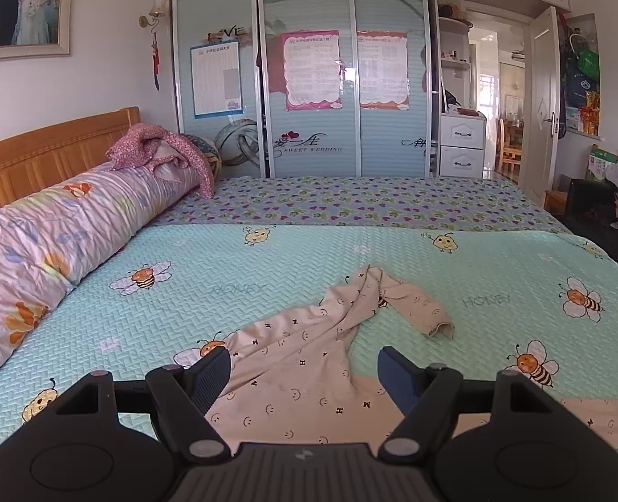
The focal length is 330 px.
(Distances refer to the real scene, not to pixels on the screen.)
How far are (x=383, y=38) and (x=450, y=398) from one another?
260.8 cm

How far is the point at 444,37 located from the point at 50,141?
115.01 inches

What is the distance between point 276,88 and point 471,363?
2.353m

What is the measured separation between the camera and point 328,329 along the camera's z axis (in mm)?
590

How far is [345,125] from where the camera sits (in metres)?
2.373

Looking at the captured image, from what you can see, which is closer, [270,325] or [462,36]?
[270,325]

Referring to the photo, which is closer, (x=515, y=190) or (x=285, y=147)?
(x=515, y=190)

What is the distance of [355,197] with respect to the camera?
1.351 meters

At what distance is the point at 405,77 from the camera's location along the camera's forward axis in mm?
2166

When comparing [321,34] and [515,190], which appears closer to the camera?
[515,190]

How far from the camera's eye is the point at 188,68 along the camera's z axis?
2264 millimetres

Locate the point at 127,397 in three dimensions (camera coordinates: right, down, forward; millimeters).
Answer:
(-54, 43, 81)

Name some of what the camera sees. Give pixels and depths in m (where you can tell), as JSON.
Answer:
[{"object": "long rolled quilt", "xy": [37, 257], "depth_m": 0.646}, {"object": "pink floral garment", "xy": [153, 148], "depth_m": 1.201}, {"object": "mint bee-pattern bedspread", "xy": [509, 281], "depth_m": 0.716}, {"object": "dark chair", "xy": [598, 210]}, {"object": "wooden headboard", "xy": [19, 157]}]

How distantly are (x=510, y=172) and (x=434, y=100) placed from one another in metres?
2.521

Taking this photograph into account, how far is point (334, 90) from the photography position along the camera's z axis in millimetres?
2264

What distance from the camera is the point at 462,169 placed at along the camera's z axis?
234.5 cm

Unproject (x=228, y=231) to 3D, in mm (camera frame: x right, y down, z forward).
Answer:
(-268, -66, 1080)

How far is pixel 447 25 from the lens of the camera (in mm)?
2043
